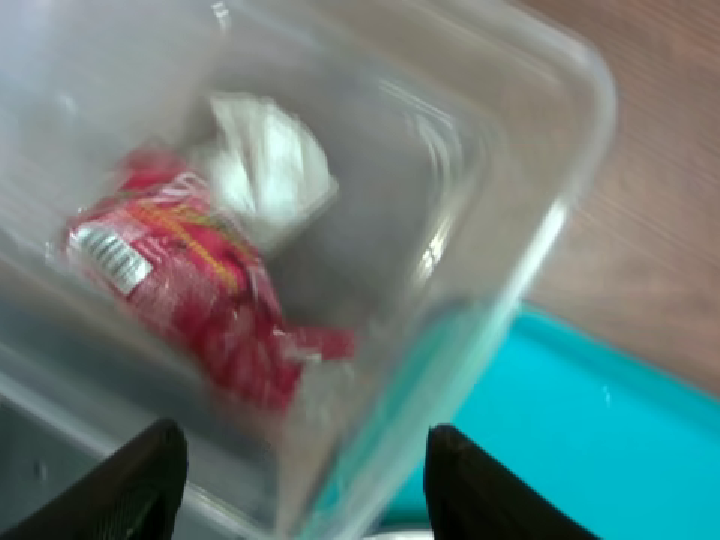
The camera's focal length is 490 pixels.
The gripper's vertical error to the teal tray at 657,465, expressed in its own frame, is 12.7 cm down.
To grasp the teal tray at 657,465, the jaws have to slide right.
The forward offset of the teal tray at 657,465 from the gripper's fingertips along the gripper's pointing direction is 10.8 cm.
